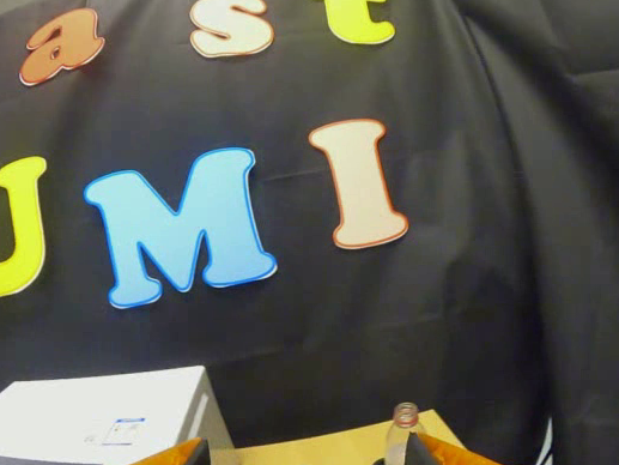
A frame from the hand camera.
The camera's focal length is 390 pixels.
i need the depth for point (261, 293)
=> ~70.9 cm
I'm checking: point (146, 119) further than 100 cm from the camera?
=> Nope
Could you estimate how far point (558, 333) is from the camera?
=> ~58.7 cm
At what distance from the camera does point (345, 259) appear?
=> ~74.0 cm
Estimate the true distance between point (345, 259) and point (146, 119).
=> ~50.5 cm
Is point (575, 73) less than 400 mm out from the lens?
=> Nope
